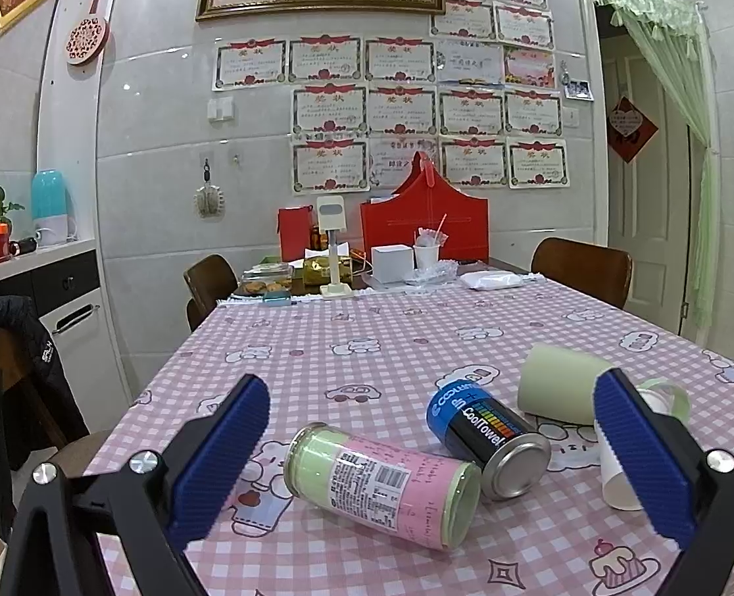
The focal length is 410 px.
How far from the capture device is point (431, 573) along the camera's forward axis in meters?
0.226

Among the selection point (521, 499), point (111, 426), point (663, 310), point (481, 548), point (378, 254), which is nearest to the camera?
point (481, 548)

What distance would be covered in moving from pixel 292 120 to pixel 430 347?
42.08 inches

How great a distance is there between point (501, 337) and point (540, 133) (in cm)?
116.7

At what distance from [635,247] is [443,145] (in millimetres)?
1555

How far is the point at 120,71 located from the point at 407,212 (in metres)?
1.282

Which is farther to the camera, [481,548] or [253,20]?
[253,20]

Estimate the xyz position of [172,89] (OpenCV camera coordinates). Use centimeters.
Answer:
(-76.3, -74.7, 125.5)

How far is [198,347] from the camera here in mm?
654

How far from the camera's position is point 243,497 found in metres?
0.312

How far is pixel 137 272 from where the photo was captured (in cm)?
141.0

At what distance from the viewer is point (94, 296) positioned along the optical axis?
52.02 inches

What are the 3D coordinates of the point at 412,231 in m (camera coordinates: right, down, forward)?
(0.141, -0.208, 1.265)

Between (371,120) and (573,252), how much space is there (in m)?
0.833

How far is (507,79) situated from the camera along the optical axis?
1.360m

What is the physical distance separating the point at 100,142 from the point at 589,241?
2089 millimetres

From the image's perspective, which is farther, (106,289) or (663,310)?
(663,310)

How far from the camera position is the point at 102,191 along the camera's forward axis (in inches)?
51.84

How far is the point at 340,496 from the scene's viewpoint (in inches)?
10.23

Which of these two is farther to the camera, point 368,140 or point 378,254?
point 368,140

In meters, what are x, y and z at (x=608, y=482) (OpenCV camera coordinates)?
(0.169, 0.141, 0.237)

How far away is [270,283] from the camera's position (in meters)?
1.063

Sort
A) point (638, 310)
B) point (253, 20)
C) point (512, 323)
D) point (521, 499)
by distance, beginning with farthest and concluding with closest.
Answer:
point (638, 310)
point (253, 20)
point (512, 323)
point (521, 499)
